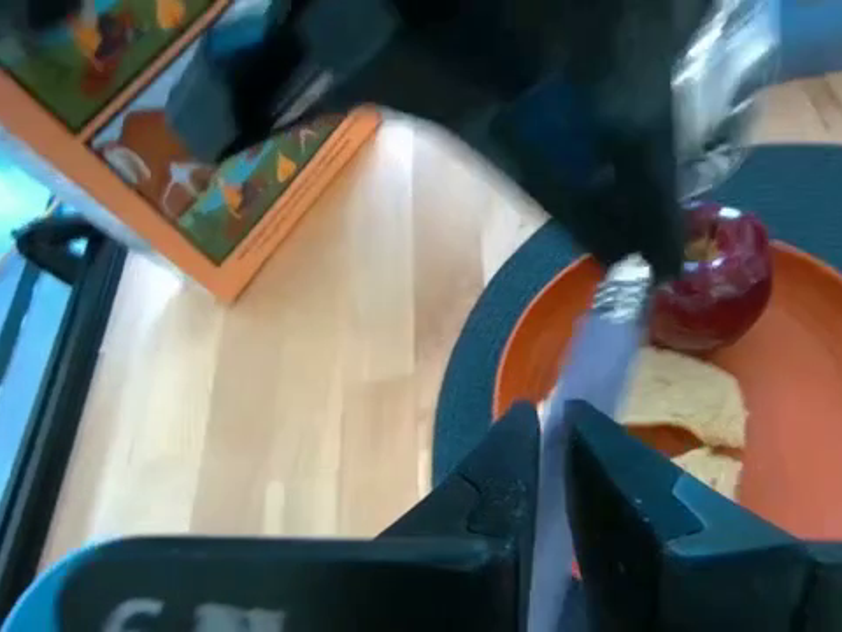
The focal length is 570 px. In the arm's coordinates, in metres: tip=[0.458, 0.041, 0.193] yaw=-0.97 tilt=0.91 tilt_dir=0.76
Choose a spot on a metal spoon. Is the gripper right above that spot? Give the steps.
Metal spoon: pixel (590, 373)
Where the gripper would land: (602, 569)
Offset right in the image ≈ 0.009 m (as if seen from straight overhead; perspective puts the point's pixel left of the landing spot)
Offset up in the image ≈ 0.012 m
Image right, in the arm's axes = (cos(yaw), sin(yaw)) = (cos(-0.97), sin(-0.97)) = (0.565, -0.825)
Image up, in the arm's axes = (-sin(yaw), cos(yaw)) = (0.825, 0.565)
Move = offset right × image right + offset up × image up = 0.009 × (0.565, -0.825) + 0.012 × (0.825, 0.565) = (0.015, -0.001) m
New position = tip + move = (0.458, 0.041) + (0.015, -0.001) = (0.473, 0.040) m
Length of the move = √(0.015² + (-0.001)²) = 0.015 m
Lined up (within 0.02 m)? 0.015 < 0.02, so yes
